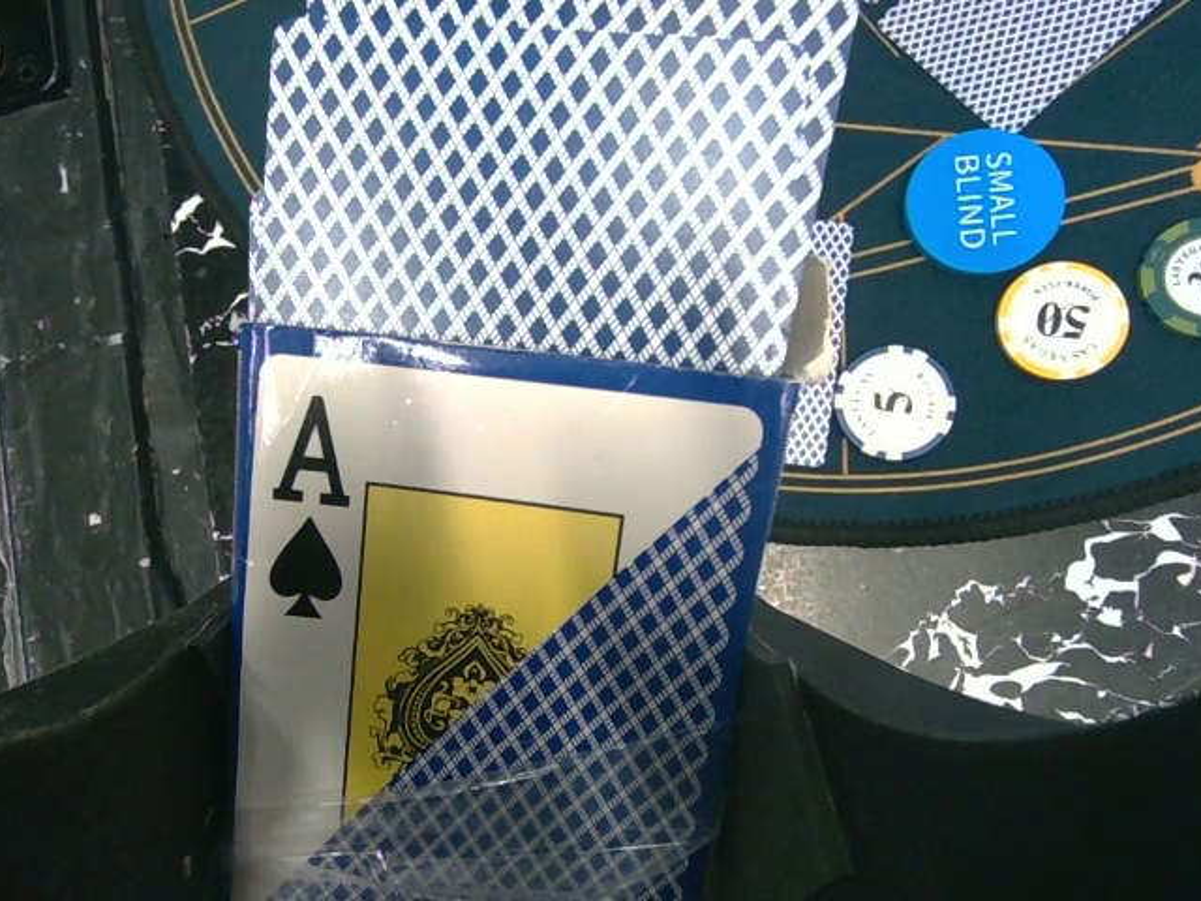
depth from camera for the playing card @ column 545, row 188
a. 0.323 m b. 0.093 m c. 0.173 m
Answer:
b. 0.093 m
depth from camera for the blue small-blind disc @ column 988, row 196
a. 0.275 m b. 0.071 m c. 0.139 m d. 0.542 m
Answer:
a. 0.275 m
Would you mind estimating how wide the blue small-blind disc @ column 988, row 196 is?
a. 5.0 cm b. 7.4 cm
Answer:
a. 5.0 cm
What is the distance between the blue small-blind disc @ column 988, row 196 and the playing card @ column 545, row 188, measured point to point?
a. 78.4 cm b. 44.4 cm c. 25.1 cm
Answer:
c. 25.1 cm
